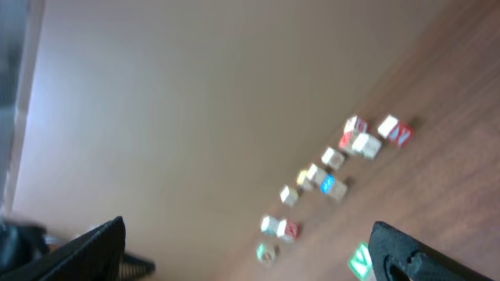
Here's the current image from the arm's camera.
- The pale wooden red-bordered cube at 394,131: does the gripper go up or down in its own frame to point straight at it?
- Down.
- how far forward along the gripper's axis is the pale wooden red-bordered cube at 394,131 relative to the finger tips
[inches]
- ~10.8 inches.
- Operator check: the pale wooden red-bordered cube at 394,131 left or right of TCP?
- Right.
